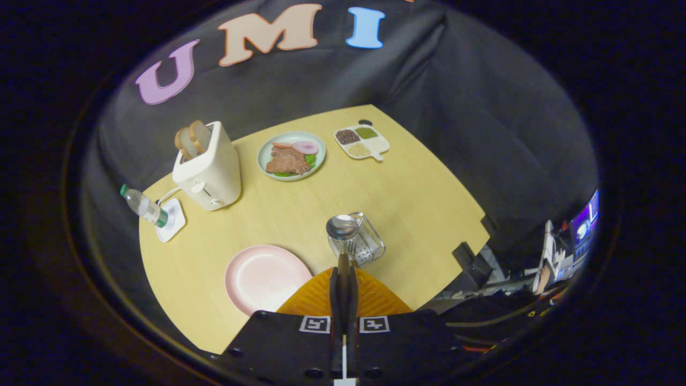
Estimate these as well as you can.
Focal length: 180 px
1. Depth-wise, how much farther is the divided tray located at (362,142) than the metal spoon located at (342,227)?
around 12.5 inches
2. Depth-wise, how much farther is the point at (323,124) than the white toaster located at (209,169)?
around 13.1 inches
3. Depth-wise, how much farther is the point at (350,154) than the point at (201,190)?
around 9.5 inches
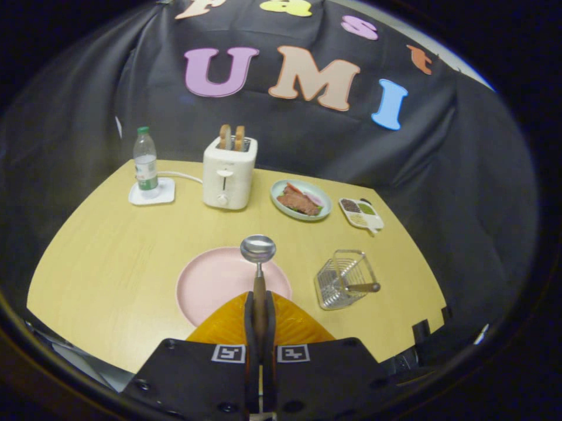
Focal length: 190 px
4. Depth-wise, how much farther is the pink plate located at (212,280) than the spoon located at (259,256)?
around 3.7 inches
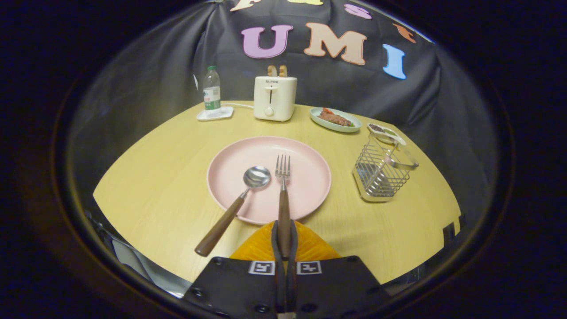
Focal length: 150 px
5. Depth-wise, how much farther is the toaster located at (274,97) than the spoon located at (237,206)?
around 8.7 inches
